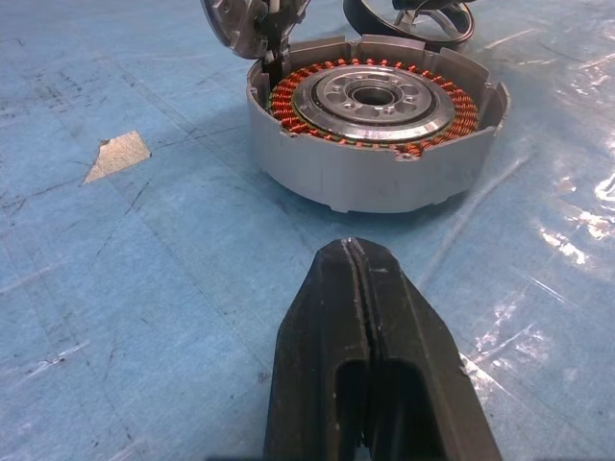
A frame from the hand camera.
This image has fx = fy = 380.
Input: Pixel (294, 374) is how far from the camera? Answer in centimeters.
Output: ~6.0 centimeters
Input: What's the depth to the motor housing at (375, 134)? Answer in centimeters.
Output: ~12.7 centimeters
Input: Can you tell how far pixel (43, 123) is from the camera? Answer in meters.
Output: ~0.177 meters
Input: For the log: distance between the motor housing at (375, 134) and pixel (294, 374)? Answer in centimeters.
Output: ~9.0 centimeters
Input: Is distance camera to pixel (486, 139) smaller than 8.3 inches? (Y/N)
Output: Y
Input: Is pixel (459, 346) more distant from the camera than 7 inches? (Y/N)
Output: N
